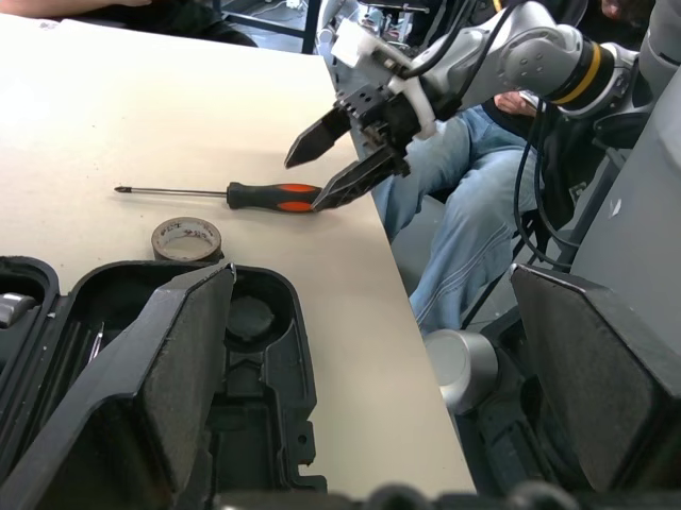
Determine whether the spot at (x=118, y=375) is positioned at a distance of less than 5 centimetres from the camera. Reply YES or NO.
NO

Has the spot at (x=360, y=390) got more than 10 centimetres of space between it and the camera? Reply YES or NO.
YES

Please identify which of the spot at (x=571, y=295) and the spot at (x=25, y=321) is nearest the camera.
the spot at (x=571, y=295)

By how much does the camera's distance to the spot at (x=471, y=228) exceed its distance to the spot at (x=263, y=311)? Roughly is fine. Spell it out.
sixty-three centimetres

